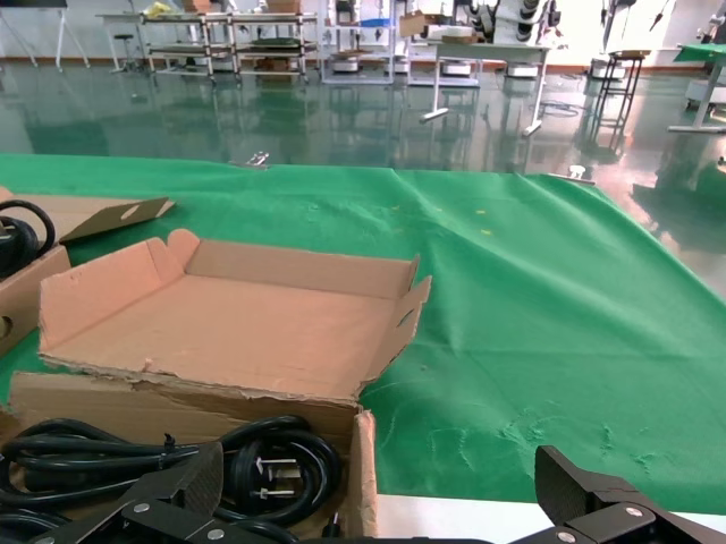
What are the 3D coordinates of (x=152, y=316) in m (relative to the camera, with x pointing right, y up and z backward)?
(-0.178, -0.036, -0.371)

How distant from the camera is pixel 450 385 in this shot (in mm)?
334

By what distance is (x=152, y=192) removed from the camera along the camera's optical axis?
0.647 meters

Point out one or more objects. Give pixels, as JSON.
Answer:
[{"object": "cords", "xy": [273, 459]}]

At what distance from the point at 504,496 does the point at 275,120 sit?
3752 millimetres

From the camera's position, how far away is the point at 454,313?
408 millimetres

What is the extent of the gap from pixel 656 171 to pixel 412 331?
118.35 inches

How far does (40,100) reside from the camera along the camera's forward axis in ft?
13.785

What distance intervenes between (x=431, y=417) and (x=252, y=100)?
4.385 m

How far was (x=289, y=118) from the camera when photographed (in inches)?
145.48

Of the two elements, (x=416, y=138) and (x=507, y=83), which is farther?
(x=507, y=83)

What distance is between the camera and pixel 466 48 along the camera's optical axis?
2.887 metres

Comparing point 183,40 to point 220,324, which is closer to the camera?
point 220,324

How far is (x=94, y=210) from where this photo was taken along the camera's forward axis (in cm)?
58.7

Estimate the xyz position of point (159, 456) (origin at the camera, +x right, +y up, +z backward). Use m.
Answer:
(-0.117, -0.104, -0.251)

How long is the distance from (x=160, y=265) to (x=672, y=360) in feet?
1.513

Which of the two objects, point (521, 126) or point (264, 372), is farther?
point (521, 126)

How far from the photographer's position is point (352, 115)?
3.748m
